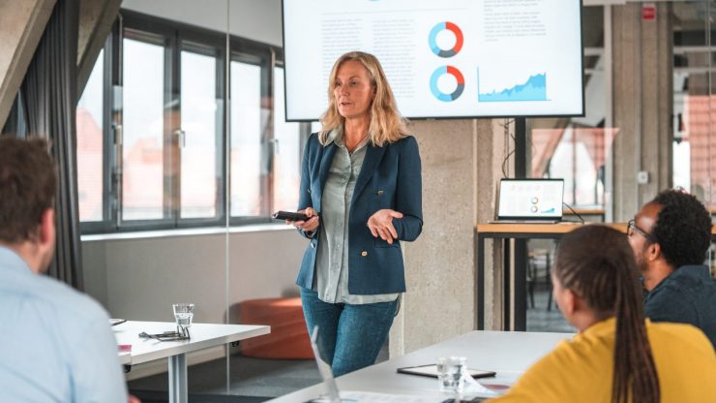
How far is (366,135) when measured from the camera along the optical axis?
3125 millimetres

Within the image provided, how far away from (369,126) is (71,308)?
186 centimetres

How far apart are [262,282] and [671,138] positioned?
265 centimetres

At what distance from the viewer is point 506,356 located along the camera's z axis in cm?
246

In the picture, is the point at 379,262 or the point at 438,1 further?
the point at 438,1

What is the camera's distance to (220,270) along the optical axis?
5.88m

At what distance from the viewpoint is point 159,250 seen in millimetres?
5914

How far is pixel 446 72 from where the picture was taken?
469 cm

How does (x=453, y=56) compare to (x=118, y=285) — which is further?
(x=118, y=285)

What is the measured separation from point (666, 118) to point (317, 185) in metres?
3.41

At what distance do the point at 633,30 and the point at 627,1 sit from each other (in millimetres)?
187

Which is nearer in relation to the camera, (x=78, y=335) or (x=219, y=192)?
(x=78, y=335)

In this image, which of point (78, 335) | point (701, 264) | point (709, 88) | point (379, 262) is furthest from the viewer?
point (709, 88)

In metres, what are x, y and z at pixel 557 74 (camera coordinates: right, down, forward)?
(0.96, -0.61, 4.57)

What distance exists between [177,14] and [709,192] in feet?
11.2

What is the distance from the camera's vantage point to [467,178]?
5.00 m

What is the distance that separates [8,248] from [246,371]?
456 centimetres

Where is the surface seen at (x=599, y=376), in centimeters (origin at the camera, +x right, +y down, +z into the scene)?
(38, 27, 148)

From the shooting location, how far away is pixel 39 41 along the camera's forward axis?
19.0 feet

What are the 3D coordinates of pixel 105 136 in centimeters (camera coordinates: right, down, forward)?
(-159, -41, 599)

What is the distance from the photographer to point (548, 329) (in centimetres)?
575

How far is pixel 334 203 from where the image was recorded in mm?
3066

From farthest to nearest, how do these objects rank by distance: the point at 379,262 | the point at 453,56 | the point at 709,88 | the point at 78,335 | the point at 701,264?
the point at 709,88 > the point at 453,56 > the point at 379,262 > the point at 701,264 > the point at 78,335
